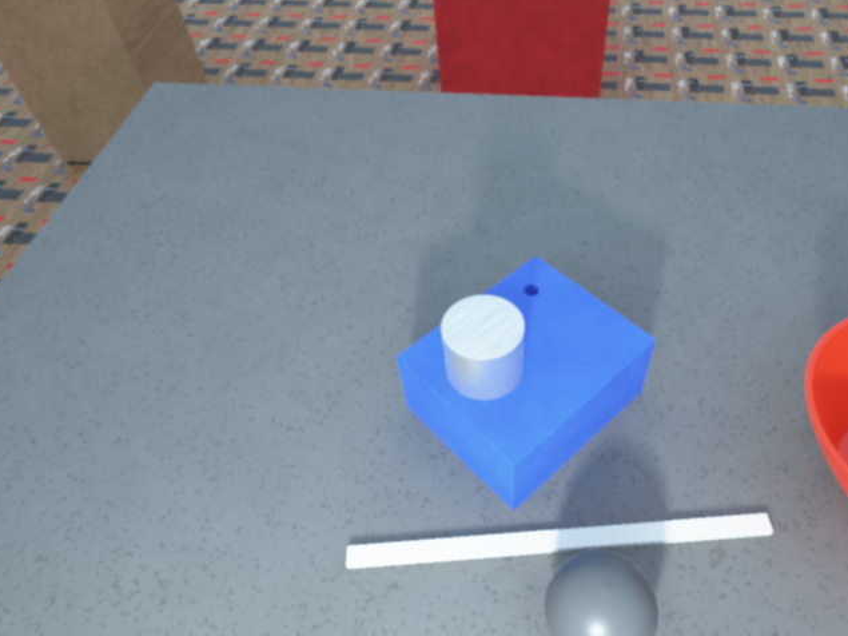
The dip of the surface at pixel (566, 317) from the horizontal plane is 0°.
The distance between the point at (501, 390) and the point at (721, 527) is 17.8 cm.
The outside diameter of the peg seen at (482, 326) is 5.4 cm.
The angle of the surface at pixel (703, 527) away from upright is 90°.
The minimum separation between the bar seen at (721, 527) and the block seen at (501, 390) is 1.8 cm.
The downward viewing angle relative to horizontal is 50°.
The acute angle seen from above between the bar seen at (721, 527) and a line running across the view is 1°.
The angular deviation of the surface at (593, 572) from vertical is 68°.
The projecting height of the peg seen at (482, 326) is 4.6 cm.
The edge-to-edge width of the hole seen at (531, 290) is 1.2 cm.
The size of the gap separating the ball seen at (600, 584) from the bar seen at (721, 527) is 2.2 cm.
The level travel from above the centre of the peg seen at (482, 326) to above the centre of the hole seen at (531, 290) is 8.1 cm.
